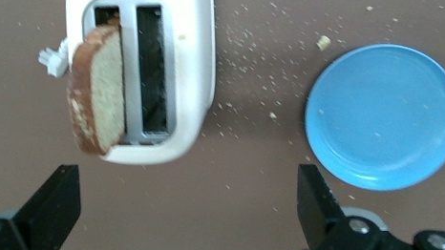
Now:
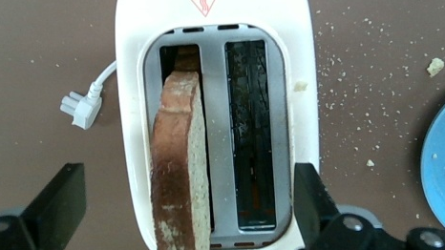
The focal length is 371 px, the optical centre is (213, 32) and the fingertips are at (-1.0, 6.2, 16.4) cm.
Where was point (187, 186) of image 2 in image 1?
[89, 82]
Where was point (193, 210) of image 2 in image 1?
[94, 98]
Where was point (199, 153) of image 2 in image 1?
[110, 73]
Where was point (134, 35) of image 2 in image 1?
out of view
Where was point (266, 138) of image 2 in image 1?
[163, 73]
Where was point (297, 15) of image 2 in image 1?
out of view
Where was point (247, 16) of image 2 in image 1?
out of view
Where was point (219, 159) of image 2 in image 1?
[131, 85]
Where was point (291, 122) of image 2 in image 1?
[176, 60]
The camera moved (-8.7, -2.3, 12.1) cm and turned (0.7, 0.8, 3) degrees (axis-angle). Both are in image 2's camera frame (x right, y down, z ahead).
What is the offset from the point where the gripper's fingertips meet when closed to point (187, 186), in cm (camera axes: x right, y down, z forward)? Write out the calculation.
In image 1: (89, 82)
Lens distortion: small
Corrected for the turn = (89, 82) rotated by (-0.7, -0.8, -3) degrees = (86, 93)
Shift in x = 86 - 187 = -101 px
Pixels from centre = 86 - 213 = -127 px
Depth = (focal length * move right - pixels from centre * move ahead) / shift = (371 * (-8.7) - (-127) * 12.1) / (-101) = (-3227.7 - (-1536.7)) / (-101) = -1691 / (-101) = 16.7 cm
Right of the camera = (x - centre x) * depth / focal length = (187 - 213) * 16.7 / 371 = -1.2 cm
Down from the camera = (y - centre y) * depth / focal length = (186 - 32) * 16.7 / 371 = 6.9 cm
From the fingertips = (right, down, depth) - fingertips = (-1.2, 6.9, 16.7) - (-1.0, 6.2, 16.4) = (-0.2, 0.7, 0.3) cm
Between the fingers? yes
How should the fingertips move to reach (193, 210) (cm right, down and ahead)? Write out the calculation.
In image 1: (94, 98)
Lens distortion: small
Corrected for the turn = (94, 98) rotated by (-0.7, -0.8, -3) degrees = (92, 109)
Shift in x = 92 - 193 = -101 px
Pixels from centre = 92 - 213 = -121 px
Depth = (focal length * move right - pixels from centre * move ahead) / shift = (371 * (-8.7) - (-121) * 12.1) / (-101) = (-3227.7 - (-1464.1)) / (-101) = -1763.6 / (-101) = 17.5 cm
Right of the camera = (x - centre x) * depth / focal length = (193 - 213) * 17.5 / 371 = -0.9 cm
Down from the camera = (y - centre y) * depth / focal length = (210 - 32) * 17.5 / 371 = 8.4 cm
From the fingertips = (right, down, depth) - fingertips = (-0.9, 8.4, 17.5) - (-1.0, 6.2, 16.4) = (0.1, 2.2, 1.1) cm
Between the fingers? no
